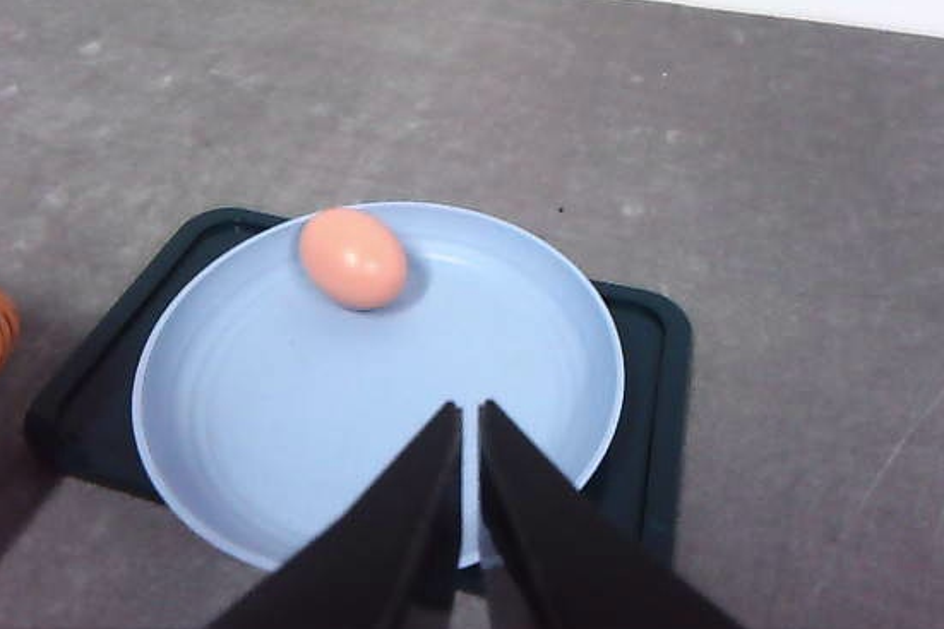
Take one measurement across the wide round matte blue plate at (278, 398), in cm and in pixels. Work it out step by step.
Real size ≈ 19.3 cm
Edge pixels: (133, 391), (623, 378)
Size in the image = √((623 - 133)² + (391 - 378)²) = 490 px
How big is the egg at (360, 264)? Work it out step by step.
Real size ≈ 5.4 cm
Edge pixels: (312, 216), (395, 299)
Size in the image = √((395 - 312)² + (299 - 216)²) = 117 px
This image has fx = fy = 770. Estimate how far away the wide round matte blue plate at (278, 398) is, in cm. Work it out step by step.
Depth = focal length × real size / size in the image = 770 × 19.3 / 490 = 30.3 cm
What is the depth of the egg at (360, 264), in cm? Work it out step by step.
Depth = focal length × real size / size in the image = 770 × 5.4 / 117 = 35.5 cm
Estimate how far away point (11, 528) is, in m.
0.295
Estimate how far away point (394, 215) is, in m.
0.391
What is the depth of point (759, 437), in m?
0.331
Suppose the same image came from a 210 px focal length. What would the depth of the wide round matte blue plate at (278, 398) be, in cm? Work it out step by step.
Depth = focal length × real size / size in the image = 210 × 19.3 / 490 = 8.3 cm
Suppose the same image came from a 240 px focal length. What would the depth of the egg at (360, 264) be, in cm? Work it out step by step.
Depth = focal length × real size / size in the image = 240 × 5.4 / 117 = 11.1 cm
